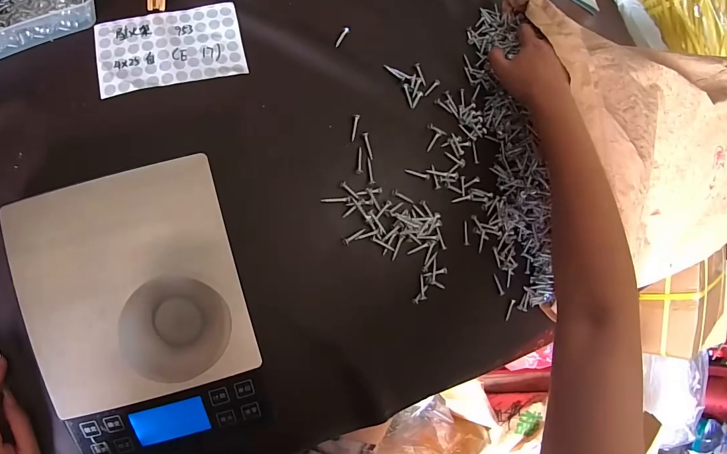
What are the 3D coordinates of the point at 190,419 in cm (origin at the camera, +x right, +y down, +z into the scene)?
(-12.4, 14.7, 26.2)

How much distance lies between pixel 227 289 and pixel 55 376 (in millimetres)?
140

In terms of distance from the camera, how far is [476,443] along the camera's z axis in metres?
0.593

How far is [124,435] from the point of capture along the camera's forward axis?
0.236m

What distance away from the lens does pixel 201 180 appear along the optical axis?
0.860 ft

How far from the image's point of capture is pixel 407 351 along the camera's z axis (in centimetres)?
36.8

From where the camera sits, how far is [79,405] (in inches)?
8.25

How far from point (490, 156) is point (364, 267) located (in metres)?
0.199

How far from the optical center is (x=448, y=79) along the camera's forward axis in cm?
41.7

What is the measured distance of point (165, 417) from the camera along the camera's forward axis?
25.4 cm

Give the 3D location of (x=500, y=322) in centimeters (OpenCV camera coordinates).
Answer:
(15.5, 10.3, 42.5)

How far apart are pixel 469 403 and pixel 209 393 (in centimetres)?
47.8

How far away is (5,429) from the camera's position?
0.607 feet

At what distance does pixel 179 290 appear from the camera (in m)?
0.246

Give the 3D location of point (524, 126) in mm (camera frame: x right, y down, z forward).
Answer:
(190, -113, 435)

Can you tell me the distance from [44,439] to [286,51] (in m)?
0.397
